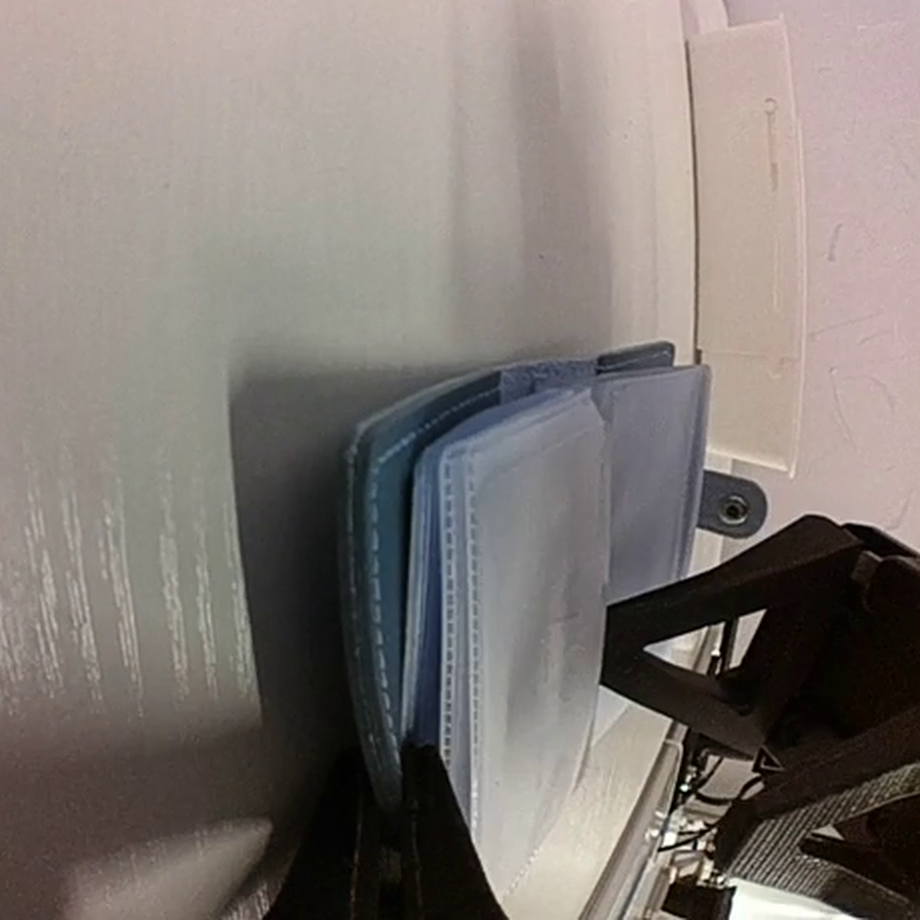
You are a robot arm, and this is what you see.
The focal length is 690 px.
How far is the fingertip position from the point located at column 746, row 219? Answer in cm. Roughly is fine.

36 cm

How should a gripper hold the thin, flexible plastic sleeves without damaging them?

Pinch them gently and avoid pulling hard, so the clear plastic doesn't crease or tear.

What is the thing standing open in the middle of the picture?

A wallet or card holder

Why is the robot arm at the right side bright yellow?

It isn't yellow; the robot arm parts on the right are black.

